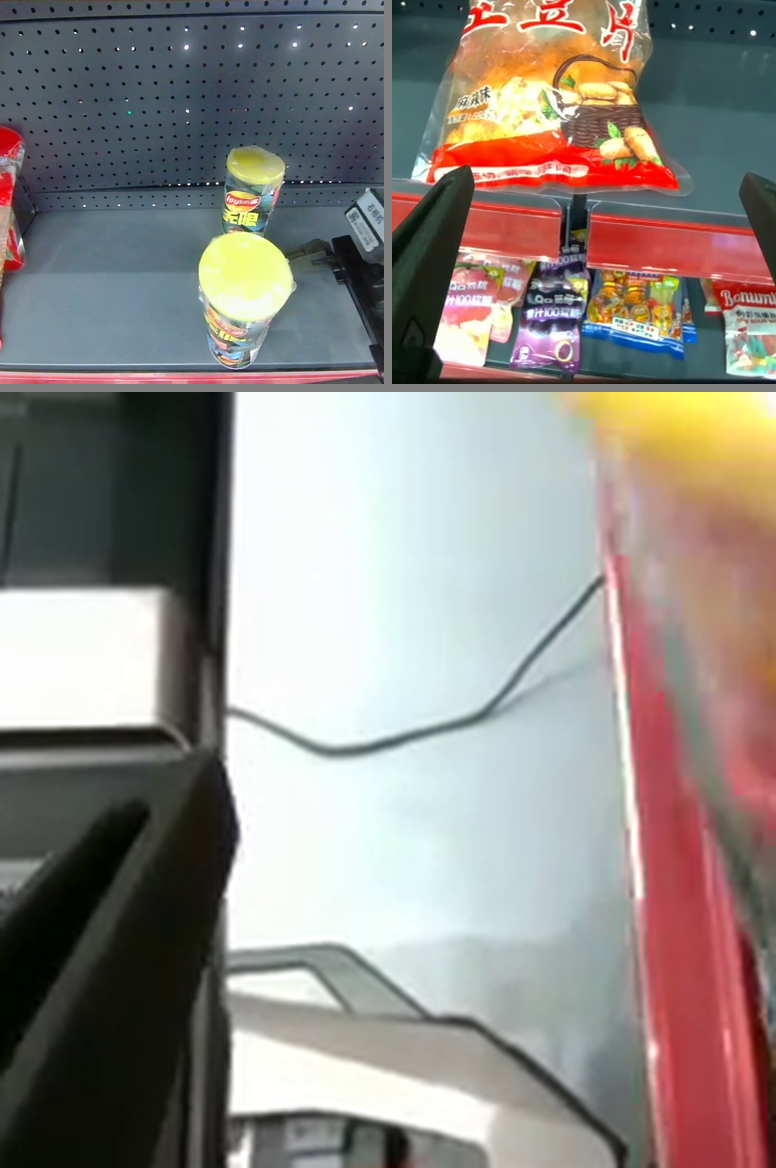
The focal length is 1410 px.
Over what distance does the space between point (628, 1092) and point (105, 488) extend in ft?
2.680

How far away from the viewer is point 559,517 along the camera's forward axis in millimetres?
1411

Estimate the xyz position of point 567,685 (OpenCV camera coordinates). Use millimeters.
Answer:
(173, -90, 1328)

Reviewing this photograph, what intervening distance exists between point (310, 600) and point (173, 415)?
953mm

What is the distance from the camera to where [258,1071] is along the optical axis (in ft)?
3.341

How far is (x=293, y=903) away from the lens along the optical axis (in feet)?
4.315

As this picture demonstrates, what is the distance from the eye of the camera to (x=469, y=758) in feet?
4.348

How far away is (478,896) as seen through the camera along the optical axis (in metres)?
1.266

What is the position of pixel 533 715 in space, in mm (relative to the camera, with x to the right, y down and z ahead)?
(140, -61, 1325)

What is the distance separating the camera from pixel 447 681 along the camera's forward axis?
1366mm

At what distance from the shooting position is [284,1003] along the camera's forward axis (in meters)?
1.037

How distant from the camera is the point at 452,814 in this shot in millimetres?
1307

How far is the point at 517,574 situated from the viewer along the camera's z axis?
1.394m

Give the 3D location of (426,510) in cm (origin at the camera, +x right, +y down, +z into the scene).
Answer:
(4.5, -27.5, 145.5)

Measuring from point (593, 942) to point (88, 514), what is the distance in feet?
2.691
